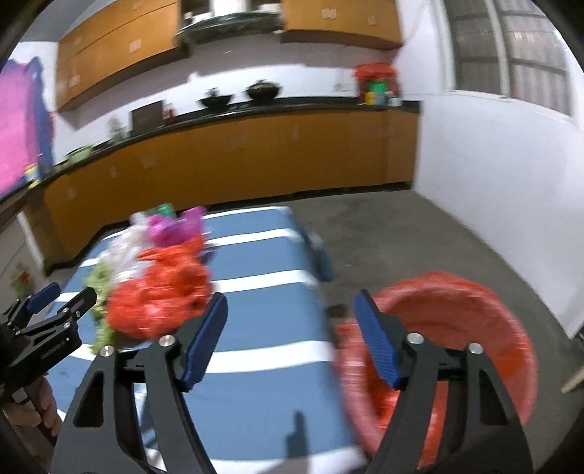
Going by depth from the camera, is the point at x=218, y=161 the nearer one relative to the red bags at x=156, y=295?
No.
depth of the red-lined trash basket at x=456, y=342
283 mm.
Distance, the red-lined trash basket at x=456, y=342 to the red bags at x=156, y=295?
478 mm.
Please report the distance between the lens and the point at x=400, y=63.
1519 mm.
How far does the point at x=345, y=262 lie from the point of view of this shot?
1150 mm.
